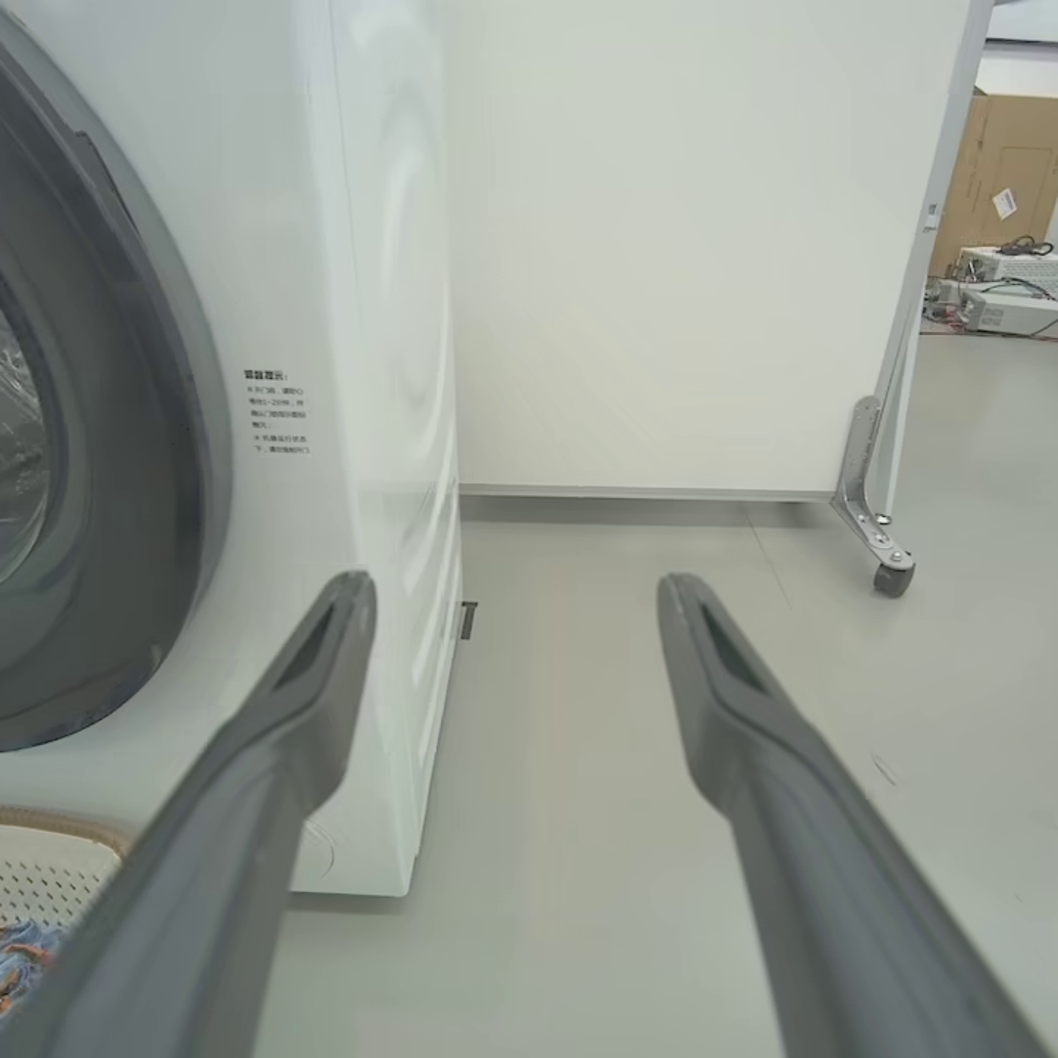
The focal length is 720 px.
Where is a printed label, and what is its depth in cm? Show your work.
Position in the image: (276, 398)
Edges: (275, 371), (279, 455)
Apparent size = sqrt((279 - 275)**2 + (455 - 371)**2) = 84 px
Real size ~ 4.2 cm
Distance from the camera = focal length * real size / apparent size = 720 * 4.2 / 84 = 36.0 cm
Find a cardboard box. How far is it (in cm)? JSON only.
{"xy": [1021, 127], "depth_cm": 238.8}
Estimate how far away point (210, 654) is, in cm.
45.0
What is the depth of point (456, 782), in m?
0.723
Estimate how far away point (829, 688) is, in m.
0.825
